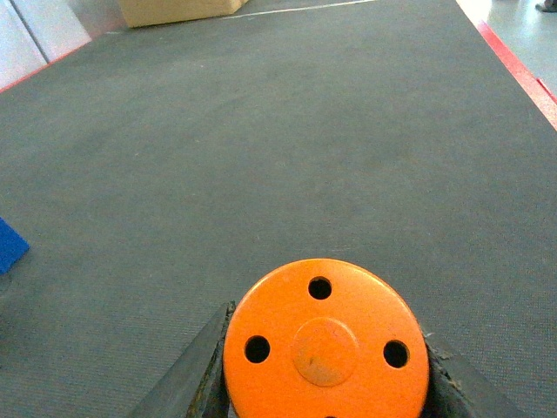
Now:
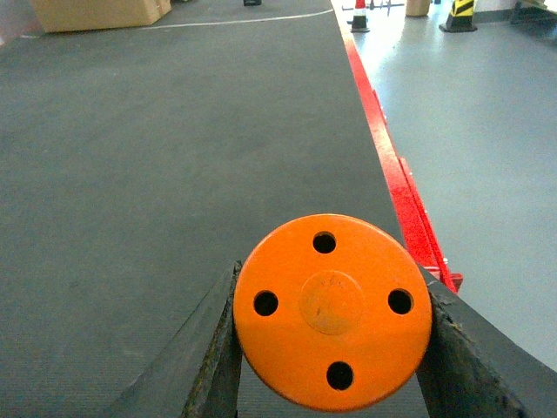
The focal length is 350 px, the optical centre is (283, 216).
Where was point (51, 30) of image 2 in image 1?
[135, 24]
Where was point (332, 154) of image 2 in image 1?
[511, 167]
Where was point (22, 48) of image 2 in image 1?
[108, 44]
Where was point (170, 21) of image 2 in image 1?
[252, 9]
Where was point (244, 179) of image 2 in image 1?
[394, 200]
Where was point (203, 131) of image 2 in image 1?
[318, 131]
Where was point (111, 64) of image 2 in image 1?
[197, 56]
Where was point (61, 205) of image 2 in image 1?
[159, 224]
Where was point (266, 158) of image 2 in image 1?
[416, 169]
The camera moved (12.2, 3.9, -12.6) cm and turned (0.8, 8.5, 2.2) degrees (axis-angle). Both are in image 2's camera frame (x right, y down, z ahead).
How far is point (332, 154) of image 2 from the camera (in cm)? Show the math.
Match in image 1: (511, 167)
Lens distortion: small
With the camera's turn undone = (511, 167) rotated by (-0.8, -8.5, -2.2) degrees = (441, 169)
Disparity in x = 441 - 332 = 109 px
Pixels from centre = 441 - 283 = 158 px
Depth = (focal length × move right - pixels from centre × move ahead) / disparity = (350 × 12.2 - 158 × (-12.6)) / 109 = (4270 - (-1990.8)) / 109 = 6260.8 / 109 = 57.4 cm
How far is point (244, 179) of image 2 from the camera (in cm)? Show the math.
Match in image 1: (394, 200)
Lens distortion: small
With the camera's turn undone = (394, 200) rotated by (-0.8, -8.5, -2.2) degrees = (338, 202)
Disparity in x = 338 - 244 = 94 px
Pixels from centre = 338 - 283 = 55 px
Depth = (focal length × move right - pixels from centre × move ahead) / disparity = (350 × 12.2 - 55 × (-12.6)) / 94 = (4270 - (-693)) / 94 = 4963 / 94 = 52.8 cm
